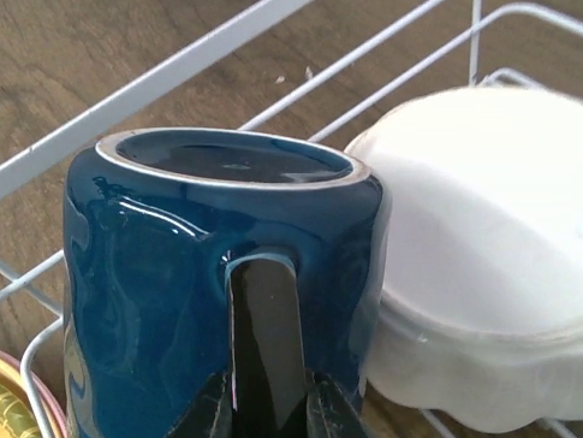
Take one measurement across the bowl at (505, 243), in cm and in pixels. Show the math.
Actual size ≈ 13.2 cm
Edges: (496, 86), (496, 432)
Size in the image = 432 - 86 = 346 px
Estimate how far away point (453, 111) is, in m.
0.189
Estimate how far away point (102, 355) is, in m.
0.110
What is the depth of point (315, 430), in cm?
7.2
